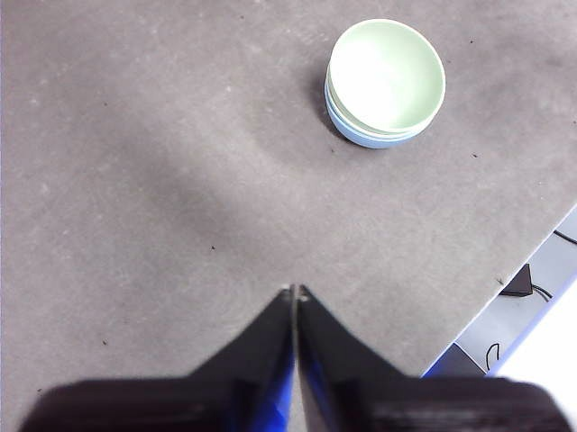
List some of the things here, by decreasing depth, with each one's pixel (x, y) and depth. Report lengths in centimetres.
1. light green bowl: [385, 76]; 54.1 cm
2. blue bowl: [355, 136]; 49.9 cm

